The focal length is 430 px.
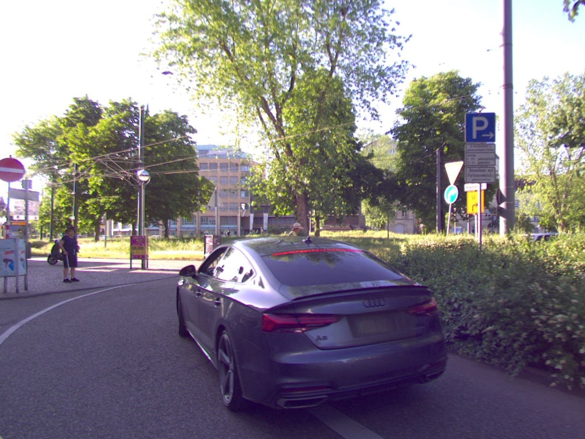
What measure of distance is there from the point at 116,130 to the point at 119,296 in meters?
31.3

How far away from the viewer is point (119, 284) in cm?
1239

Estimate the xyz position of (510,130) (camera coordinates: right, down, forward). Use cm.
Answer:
(3044, -1202, 5732)

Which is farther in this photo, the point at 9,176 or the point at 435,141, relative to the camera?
the point at 435,141

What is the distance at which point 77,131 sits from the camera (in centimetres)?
3877

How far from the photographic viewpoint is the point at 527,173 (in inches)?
2325

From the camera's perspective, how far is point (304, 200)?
30.0 metres

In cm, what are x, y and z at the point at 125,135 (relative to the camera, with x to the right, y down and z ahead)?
(-1412, -699, 3810)

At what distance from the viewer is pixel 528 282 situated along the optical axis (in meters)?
4.23

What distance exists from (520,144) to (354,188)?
101 ft

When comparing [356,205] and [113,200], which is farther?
[113,200]

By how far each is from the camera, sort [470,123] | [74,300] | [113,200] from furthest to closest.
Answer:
[113,200] > [74,300] > [470,123]

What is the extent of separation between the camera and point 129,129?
40.6 metres

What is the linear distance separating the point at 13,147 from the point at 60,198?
10.5 m

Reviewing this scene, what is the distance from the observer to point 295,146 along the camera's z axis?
3257 centimetres

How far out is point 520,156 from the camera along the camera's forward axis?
179ft

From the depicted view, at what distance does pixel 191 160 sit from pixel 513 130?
141 ft

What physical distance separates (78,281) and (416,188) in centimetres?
2587

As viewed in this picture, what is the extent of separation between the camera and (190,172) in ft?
170

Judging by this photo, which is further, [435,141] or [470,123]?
[435,141]

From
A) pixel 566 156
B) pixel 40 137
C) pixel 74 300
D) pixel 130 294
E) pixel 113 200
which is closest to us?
pixel 74 300

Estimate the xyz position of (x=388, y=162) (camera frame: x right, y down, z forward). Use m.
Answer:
(17.55, -10.12, 76.82)

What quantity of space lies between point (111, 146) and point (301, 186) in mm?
21704
